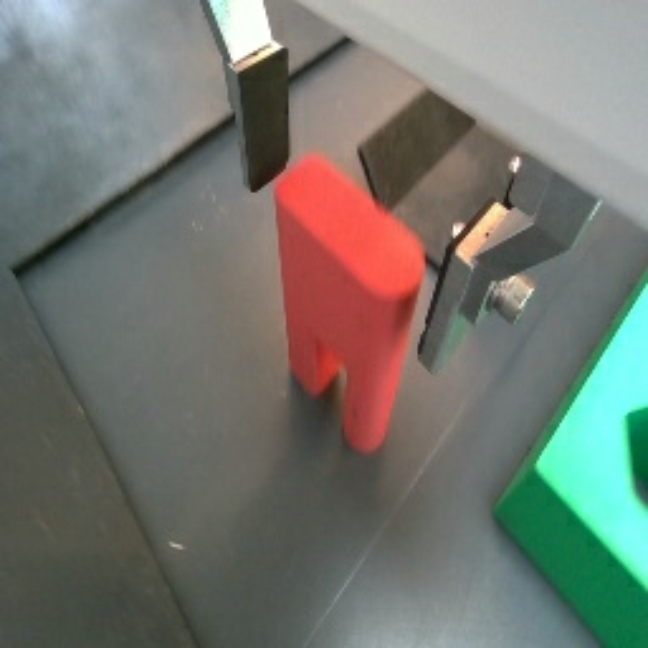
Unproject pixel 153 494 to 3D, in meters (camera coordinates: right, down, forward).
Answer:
(-0.084, 0.065, 0.203)

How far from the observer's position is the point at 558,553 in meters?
0.17

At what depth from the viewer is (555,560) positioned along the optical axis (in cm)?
17.1

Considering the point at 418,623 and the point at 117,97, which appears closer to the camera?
the point at 418,623

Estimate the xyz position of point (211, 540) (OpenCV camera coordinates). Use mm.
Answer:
(-51, 78, 193)

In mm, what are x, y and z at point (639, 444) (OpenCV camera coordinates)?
(159, 43, 193)

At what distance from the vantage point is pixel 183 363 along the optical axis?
0.776 feet

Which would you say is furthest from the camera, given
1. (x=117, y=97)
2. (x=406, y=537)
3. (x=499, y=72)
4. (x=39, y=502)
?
(x=117, y=97)

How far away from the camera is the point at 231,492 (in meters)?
0.20

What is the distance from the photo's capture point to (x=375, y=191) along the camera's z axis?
27.3cm

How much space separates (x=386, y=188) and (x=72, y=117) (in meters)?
0.22

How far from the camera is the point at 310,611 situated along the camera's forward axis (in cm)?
17.9

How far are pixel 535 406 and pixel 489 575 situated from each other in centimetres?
7.8

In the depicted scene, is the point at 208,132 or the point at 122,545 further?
the point at 208,132

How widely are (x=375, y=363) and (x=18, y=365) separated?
188 millimetres

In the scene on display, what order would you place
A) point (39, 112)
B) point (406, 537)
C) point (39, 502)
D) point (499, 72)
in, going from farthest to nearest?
point (39, 112) → point (406, 537) → point (39, 502) → point (499, 72)

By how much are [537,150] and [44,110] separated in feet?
1.02

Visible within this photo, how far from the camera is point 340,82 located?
367 mm

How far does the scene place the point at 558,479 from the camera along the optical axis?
153 mm

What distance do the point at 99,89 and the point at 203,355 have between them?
17.1 cm

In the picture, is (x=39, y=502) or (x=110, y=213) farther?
(x=110, y=213)

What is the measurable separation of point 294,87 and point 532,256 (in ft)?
1.04

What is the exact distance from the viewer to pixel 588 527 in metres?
0.15
